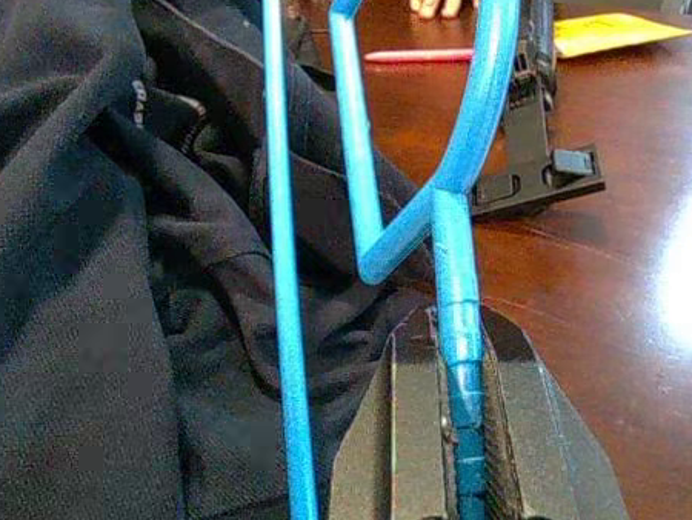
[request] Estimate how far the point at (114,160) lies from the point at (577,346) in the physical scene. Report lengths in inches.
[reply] 7.6
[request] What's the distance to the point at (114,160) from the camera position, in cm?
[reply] 21.7
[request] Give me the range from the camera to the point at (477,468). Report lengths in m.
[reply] 0.083
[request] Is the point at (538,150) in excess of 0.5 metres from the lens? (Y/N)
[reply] N.
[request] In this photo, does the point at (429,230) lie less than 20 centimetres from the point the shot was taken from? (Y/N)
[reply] Y.
